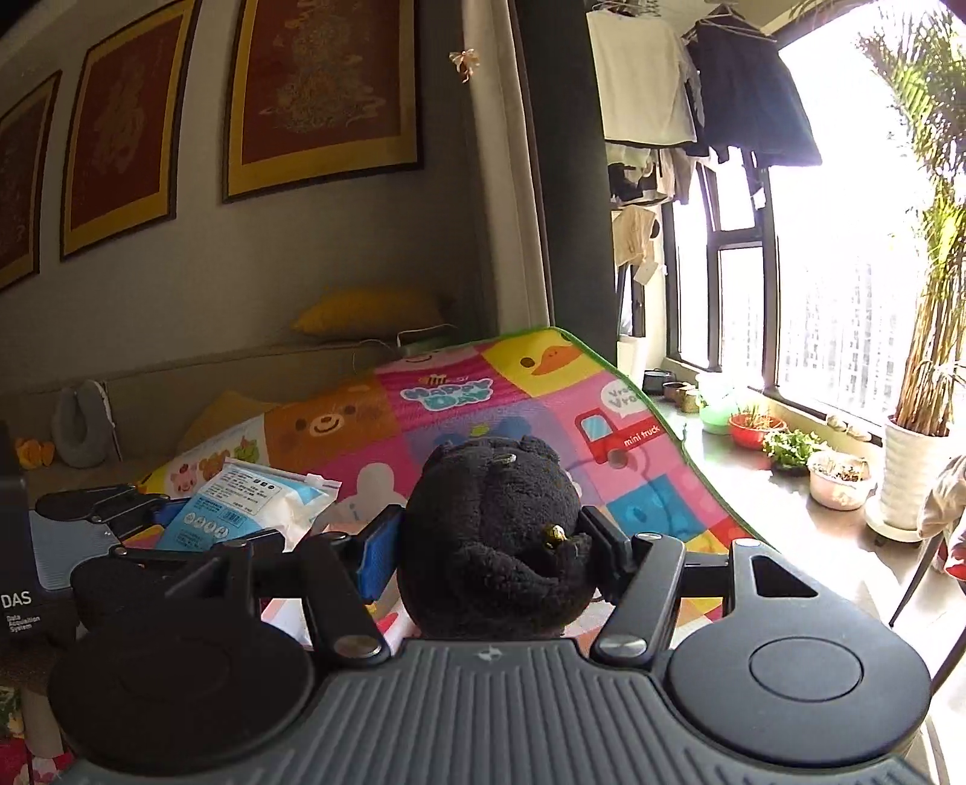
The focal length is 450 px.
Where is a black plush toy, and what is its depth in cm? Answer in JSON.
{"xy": [494, 563], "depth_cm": 10.0}
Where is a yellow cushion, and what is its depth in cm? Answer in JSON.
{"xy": [354, 314], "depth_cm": 111.2}
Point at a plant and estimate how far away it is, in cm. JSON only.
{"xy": [790, 448], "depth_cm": 174.9}
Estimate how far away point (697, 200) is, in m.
2.791
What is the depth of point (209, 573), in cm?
7.4
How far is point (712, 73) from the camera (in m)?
1.336
